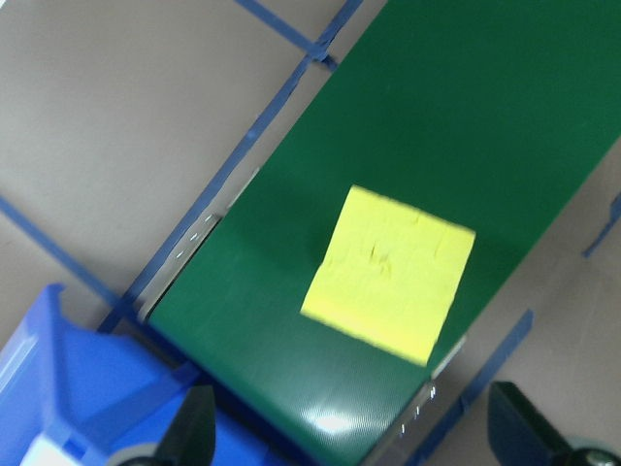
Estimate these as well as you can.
What is the depth value of the yellow block at pixel 389,269 (meters)? Just the number.
Answer:
0.22
Estimate depth: the spot at 108,143. I need it in meters. Just the number.
Answer:
0.35
If you measured from the camera, would the spot at 57,193 or the spot at 404,131 be closer?
Answer:
spot at 404,131
I'd like to know which is nearer the camera: the spot at 500,438 or the spot at 579,227.
Answer:
spot at 500,438
So how far is the yellow block at pixel 389,269 from the spot at 404,131 (meters)? Just the number.
Answer:
0.08
What's the length of the vector from the spot at 108,143 to the spot at 579,227 (meters)? Just the number.
Answer:
0.36
In this picture, how far from the camera is the spot at 310,30 (meters)? Just the number.
Answer:
0.34
